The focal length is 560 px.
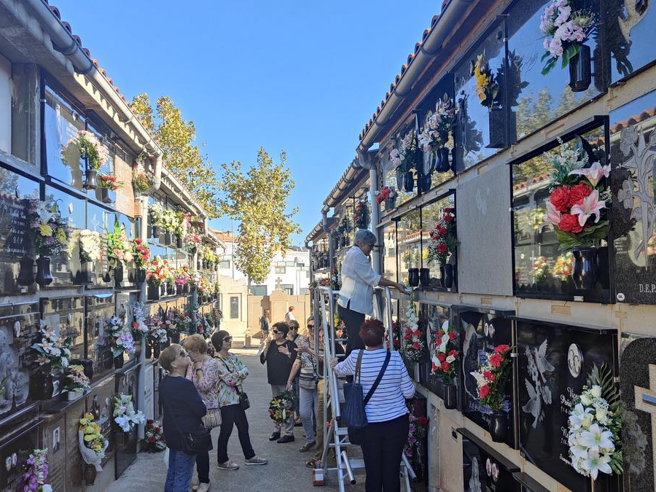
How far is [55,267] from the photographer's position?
18.9 feet

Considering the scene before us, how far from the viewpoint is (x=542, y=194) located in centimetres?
371

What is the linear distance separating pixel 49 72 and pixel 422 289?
16.0ft

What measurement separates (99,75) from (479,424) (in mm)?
5441

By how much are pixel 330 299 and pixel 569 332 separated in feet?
14.4

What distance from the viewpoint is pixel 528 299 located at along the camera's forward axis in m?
3.99

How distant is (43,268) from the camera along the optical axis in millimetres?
5181

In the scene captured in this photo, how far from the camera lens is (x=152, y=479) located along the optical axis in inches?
303

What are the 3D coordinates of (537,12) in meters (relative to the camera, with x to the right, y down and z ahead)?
(1.39, -1.55, 3.82)

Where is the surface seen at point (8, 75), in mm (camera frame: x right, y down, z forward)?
(-3066, -1636, 5215)

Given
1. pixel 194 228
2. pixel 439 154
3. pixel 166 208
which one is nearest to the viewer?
pixel 439 154

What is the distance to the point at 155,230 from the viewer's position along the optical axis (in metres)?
11.6

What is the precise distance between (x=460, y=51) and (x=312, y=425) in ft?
20.2

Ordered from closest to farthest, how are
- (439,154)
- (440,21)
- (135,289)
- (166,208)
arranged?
(440,21), (439,154), (135,289), (166,208)

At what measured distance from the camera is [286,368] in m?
9.73

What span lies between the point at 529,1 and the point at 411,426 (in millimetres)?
4987

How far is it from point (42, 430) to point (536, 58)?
5.27 meters

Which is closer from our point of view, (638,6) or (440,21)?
(638,6)

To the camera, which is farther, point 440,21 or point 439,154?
point 439,154

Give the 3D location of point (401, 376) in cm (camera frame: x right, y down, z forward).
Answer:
(69, 124, 539)

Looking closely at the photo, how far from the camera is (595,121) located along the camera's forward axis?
3.04m

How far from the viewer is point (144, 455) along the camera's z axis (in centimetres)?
896

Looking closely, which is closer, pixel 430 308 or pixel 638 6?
pixel 638 6
